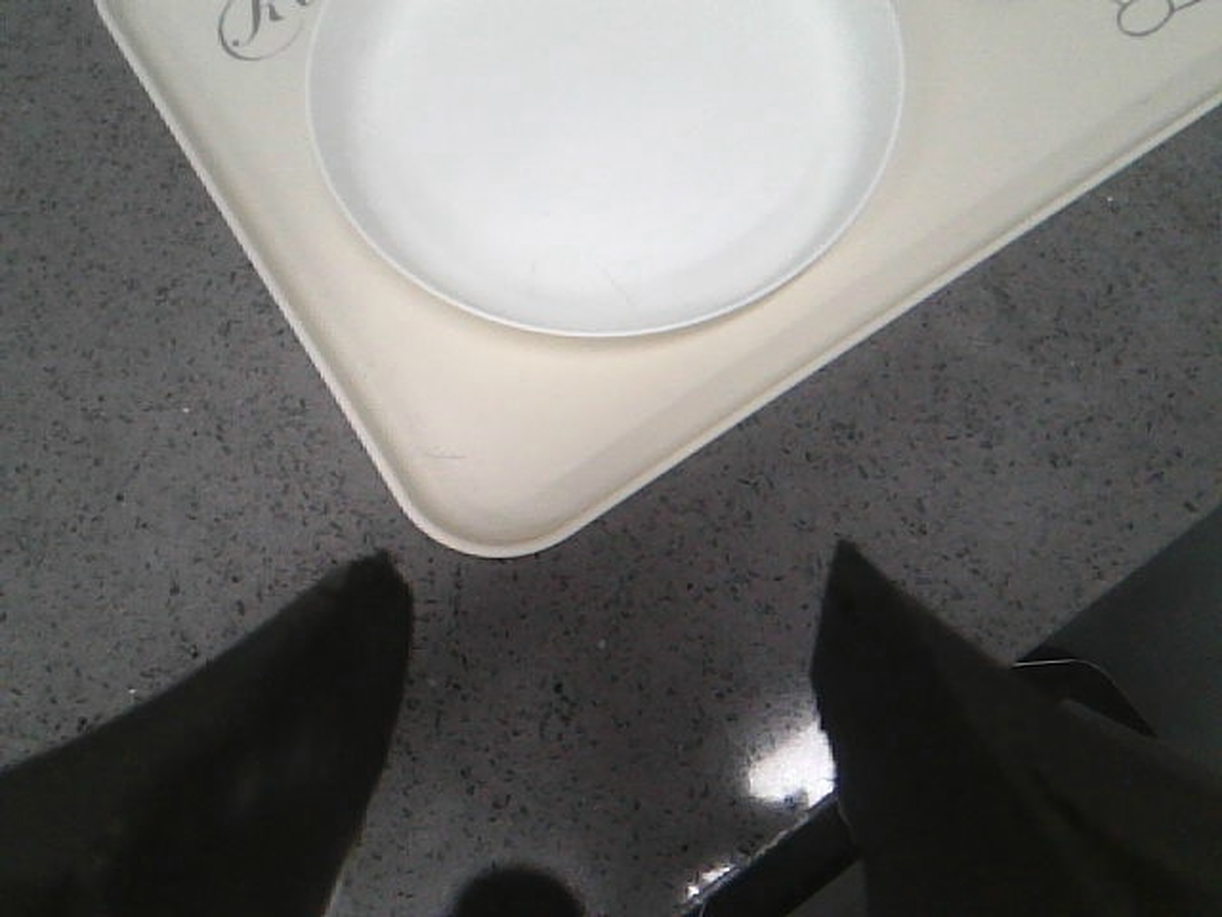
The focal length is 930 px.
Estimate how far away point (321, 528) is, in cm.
27.1
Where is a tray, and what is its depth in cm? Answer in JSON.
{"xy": [506, 434], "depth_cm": 27.8}
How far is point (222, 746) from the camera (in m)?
0.076
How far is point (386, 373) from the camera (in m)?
0.285
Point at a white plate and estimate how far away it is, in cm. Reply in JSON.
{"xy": [575, 167], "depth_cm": 30.5}
